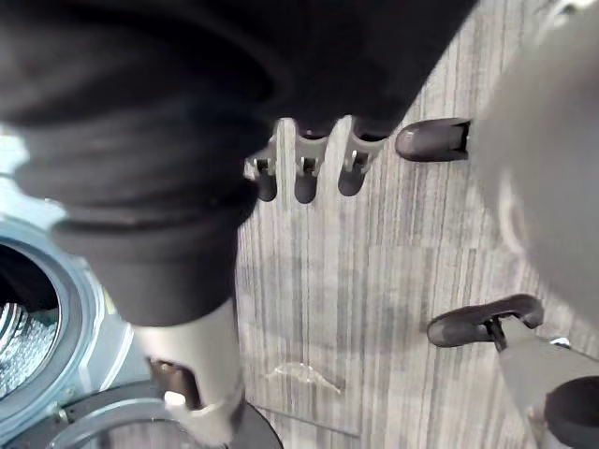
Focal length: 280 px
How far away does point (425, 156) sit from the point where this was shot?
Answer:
Roughly 0.525m.
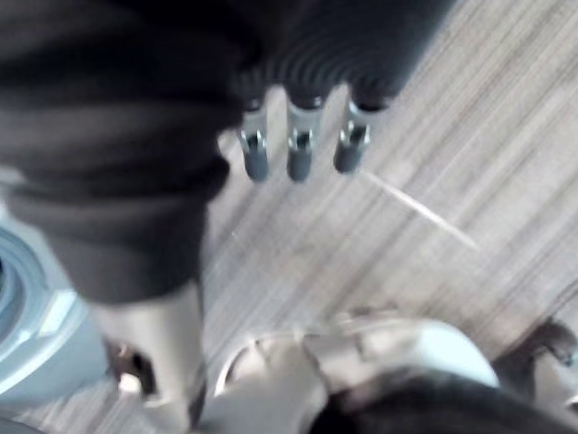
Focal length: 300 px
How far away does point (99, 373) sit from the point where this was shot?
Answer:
Roughly 0.735m.
